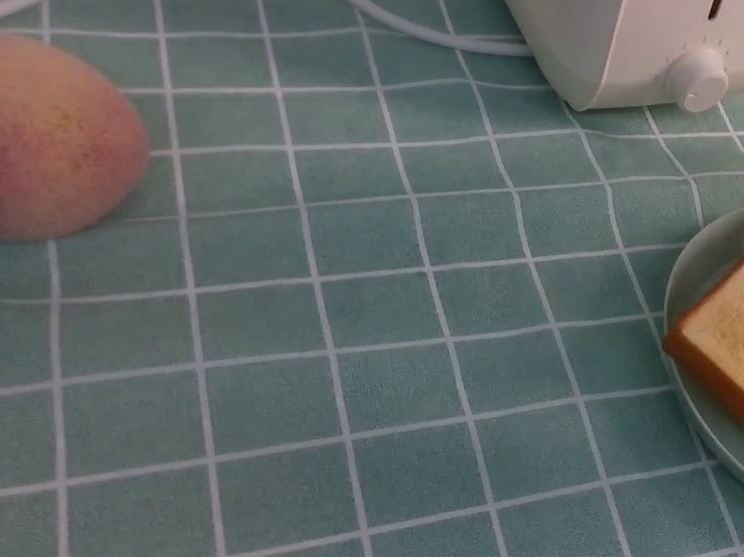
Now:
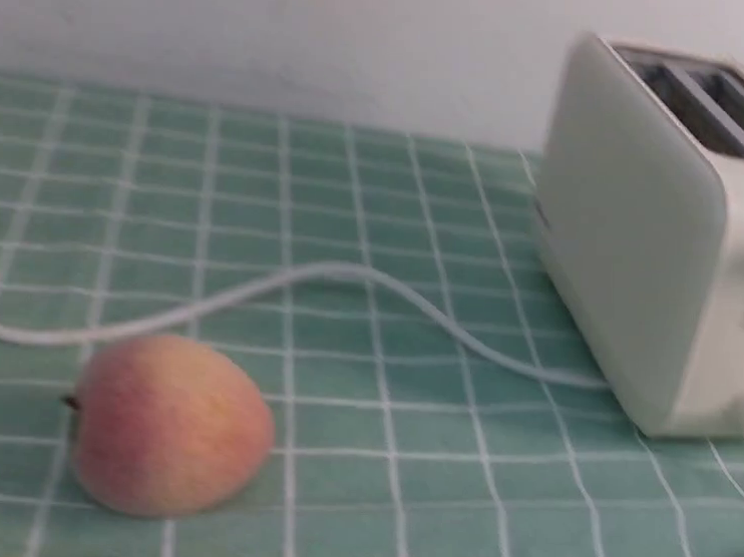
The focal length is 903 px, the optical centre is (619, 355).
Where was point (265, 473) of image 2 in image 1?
[150, 179]
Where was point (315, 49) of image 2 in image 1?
out of view
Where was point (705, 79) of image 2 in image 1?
out of view
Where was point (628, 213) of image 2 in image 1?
out of view
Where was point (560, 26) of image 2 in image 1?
out of view
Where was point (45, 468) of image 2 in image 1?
out of view
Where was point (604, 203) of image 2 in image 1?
out of view
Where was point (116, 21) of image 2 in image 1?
out of view
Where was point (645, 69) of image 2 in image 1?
out of view
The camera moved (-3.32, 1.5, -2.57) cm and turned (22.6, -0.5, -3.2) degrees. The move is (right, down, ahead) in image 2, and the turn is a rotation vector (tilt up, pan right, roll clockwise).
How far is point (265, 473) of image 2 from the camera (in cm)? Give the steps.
Same point in image 1: (150, 179)
Lens distortion: small
Corrected for the turn = (150, 179) rotated by (-22.6, 0.5, 3.2) degrees = (162, 514)
Parallax in x = 162 - 265 = -103 px
Pixels from centre = 162 - 619 = -457 px
Depth = (focal length * move right - pixels from centre * move ahead) / parallax = (903 * (-3.32) - (-457) * (-2.57)) / (-103) = (-2997.96 - 1174.49) / (-103) = -4172.45 / (-103) = 40.5 cm
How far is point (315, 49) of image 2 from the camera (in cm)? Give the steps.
Same point in image 1: out of view, so can't triangulate
Estimated depth: about 69.4 cm
